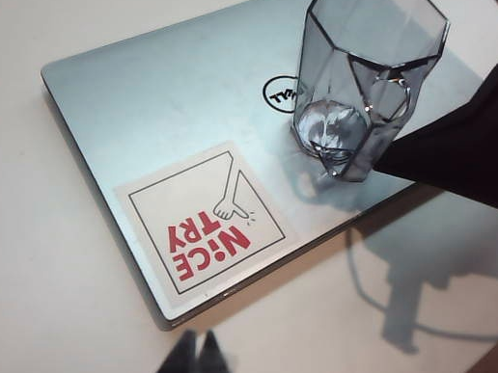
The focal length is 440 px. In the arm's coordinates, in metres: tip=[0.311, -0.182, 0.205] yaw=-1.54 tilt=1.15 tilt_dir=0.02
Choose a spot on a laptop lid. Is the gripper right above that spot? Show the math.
Laptop lid: pixel (167, 94)
Spot straight below the gripper: below the image
Offset right in the image ≈ -0.046 m
Offset up in the image ≈ 0.224 m
Image right, in the arm's axes = (cos(yaw), sin(yaw)) = (cos(-1.54), sin(-1.54)) = (0.031, -1.000)
Image up, in the arm's axes = (-sin(yaw), cos(yaw)) = (1.000, 0.031)
Move = offset right × image right + offset up × image up = -0.046 × (0.031, -1.000) + 0.224 × (1.000, 0.031) = (0.223, 0.053) m
Target = tip + move = (0.311, -0.182) + (0.223, 0.053) = (0.534, -0.129) m
Distance to move = √(0.223² + 0.053²) = 0.229 m
Lined up (within 0.02 m)? 0.229 ≥ 0.02, so no
